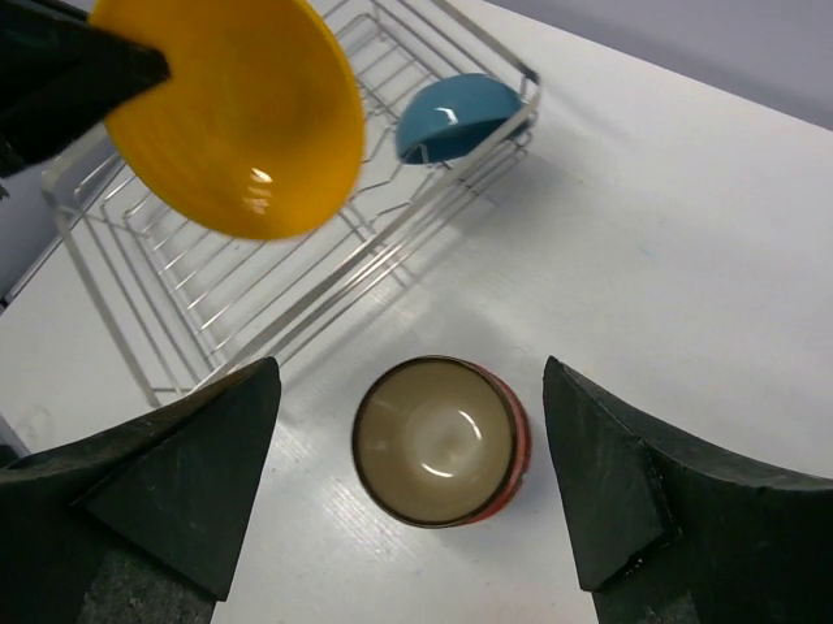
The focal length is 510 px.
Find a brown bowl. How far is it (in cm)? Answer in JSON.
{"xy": [440, 428], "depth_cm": 38.9}
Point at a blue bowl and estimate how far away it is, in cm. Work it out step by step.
Pixel: (452, 116)
Edges: (399, 159), (494, 80)
Apparent size = √((494 − 399)² + (159 − 80)²) = 124 px
True size ≈ 9.8 cm
Distance from the camera = focal length × true size ÷ apparent size = 510 × 9.8 ÷ 124 = 40.3 cm
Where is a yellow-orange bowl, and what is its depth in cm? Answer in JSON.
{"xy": [247, 142], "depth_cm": 26.1}
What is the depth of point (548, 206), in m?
0.485
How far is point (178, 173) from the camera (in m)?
0.257
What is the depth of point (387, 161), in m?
0.543
